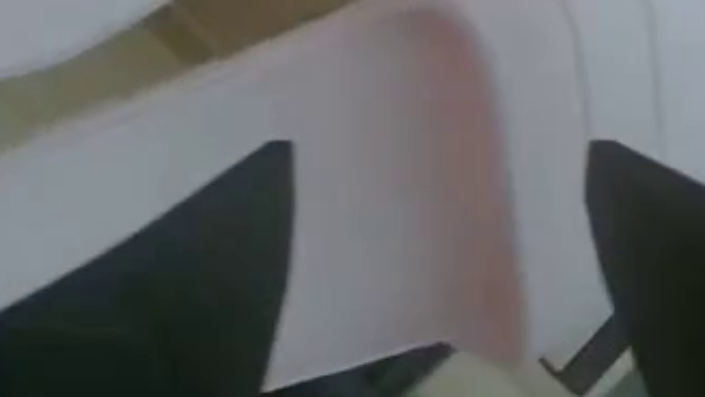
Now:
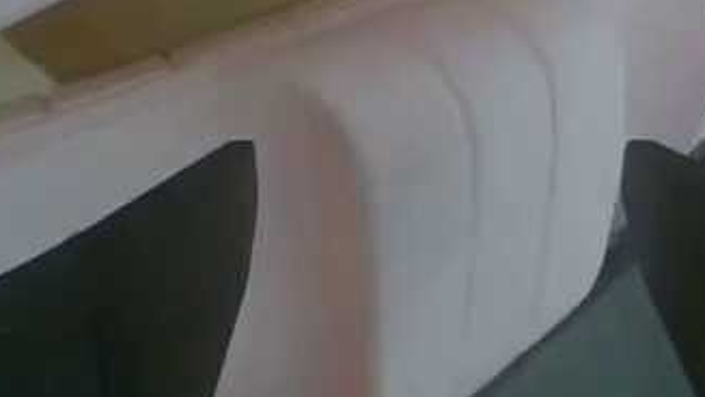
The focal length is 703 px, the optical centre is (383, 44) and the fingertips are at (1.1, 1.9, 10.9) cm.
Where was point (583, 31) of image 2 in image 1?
out of view
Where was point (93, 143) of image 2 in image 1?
[265, 81]
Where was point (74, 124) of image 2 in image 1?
[249, 66]
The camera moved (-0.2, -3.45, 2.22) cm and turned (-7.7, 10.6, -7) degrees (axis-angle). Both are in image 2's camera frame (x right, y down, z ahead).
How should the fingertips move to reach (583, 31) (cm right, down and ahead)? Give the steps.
In image 1: out of view, so can't triangulate
Estimated depth ≈ 14.0 cm
Right of the camera = (x - centre x) * depth / focal length = (583 - 383) * 14.0 / 703 = 4.0 cm
Down from the camera = (y - centre y) * depth / focal length = (31 - 44) * 14.0 / 703 = -0.3 cm
From the fingertips = (right, down, depth) - fingertips = (4.0, -0.3, 14.0) - (1.1, 1.9, 10.9) = (2.9, -2.2, 3.1) cm
Would the fingertips close on that exact spot? no
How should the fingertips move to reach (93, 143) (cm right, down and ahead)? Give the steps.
In image 1: (265, 81)
Lens distortion: small
Corrected for the turn = (265, 81) rotated by (7.7, -10.6, 7) degrees = (127, -38)
Parallax in y = -38 - 143 = -181 px
Pixels from centre = -38 - 44 = -82 px
Depth = (focal length * move down - pixels from centre * move ahead) / parallax = (703 * (-3.45) - (-82) * 2.22) / (-181) = (-2425.35 - (-182.04)) / (-181) = -2243.31 / (-181) = 12.4 cm
Right of the camera = (x - centre x) * depth / focal length = (93 - 383) * 12.4 / 703 = -5.1 cm
Down from the camera = (y - centre y) * depth / focal length = (143 - 44) * 12.4 / 703 = 1.7 cm
From the fingertips = (right, down, depth) - fingertips = (-5.1, 1.7, 12.4) - (1.1, 1.9, 10.9) = (-6.2, -0.2, 1.5) cm
Would the fingertips close on that exact spot? no
